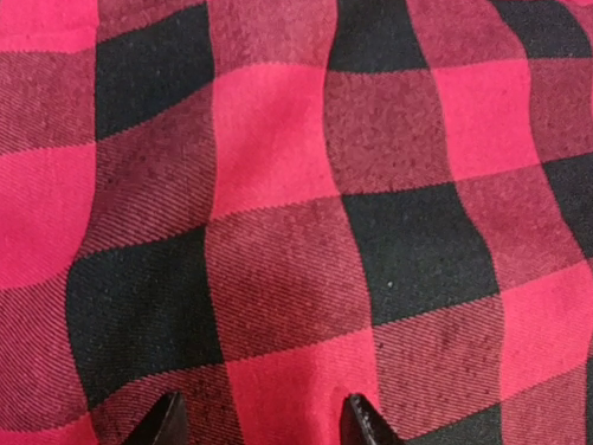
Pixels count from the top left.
(1) Does the gap between the lens and the spot at x=543, y=218 exceed 0.17 metres?
Solution: No.
(2) Determine whether the spot at x=6, y=178 is positioned farther from the camera than the spot at x=552, y=198.
Solution: No.
(3) what depth is the spot at x=549, y=407 at
(in metres)
Solution: Somewhere near 0.113 metres.
